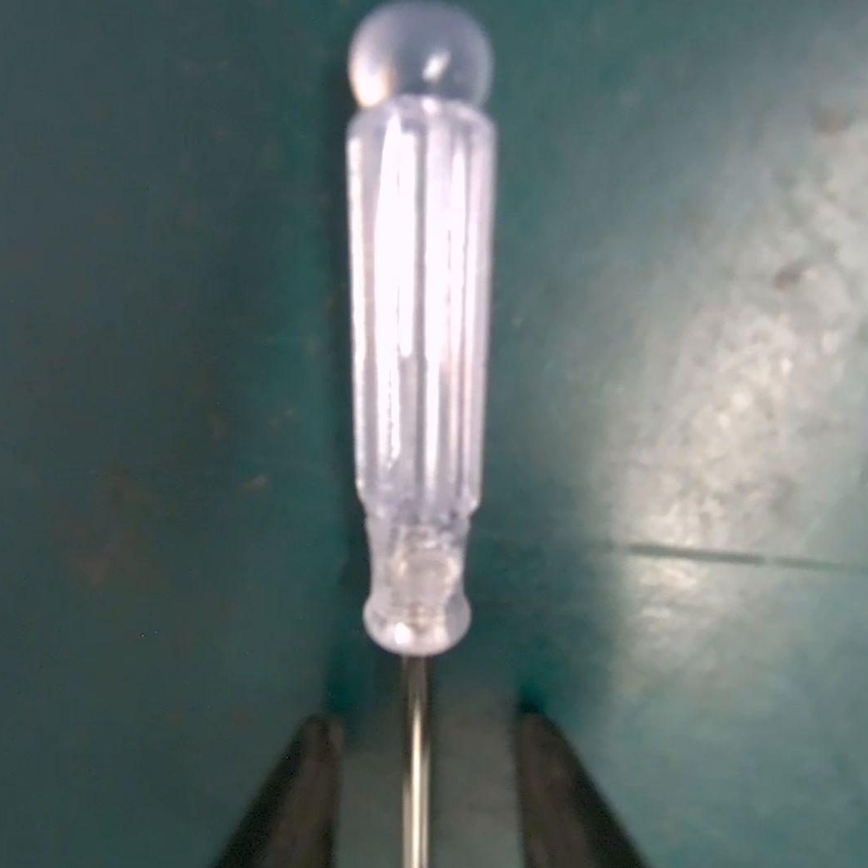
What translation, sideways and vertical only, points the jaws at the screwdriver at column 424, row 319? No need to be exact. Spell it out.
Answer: left: zero centimetres / up: seven centimetres
